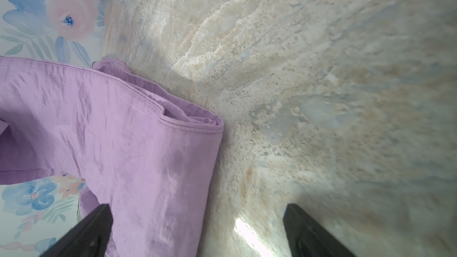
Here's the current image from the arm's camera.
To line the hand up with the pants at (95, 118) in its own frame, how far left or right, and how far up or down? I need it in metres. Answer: Left 0.156 m and down 0.034 m
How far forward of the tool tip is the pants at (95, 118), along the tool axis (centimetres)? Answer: Roughly 16.1 cm
